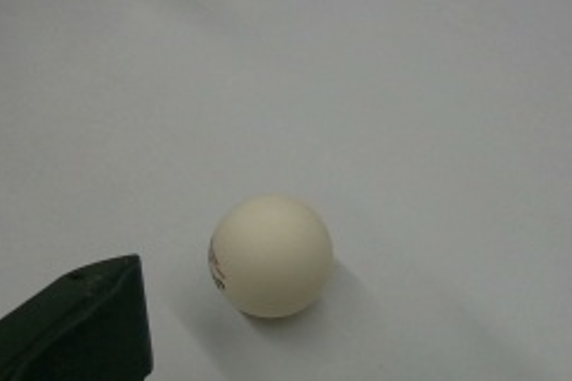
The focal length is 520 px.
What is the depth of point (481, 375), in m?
0.17
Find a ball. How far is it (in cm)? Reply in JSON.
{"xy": [273, 254], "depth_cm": 15.2}
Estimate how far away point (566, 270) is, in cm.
20.6
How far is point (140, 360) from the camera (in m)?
0.08
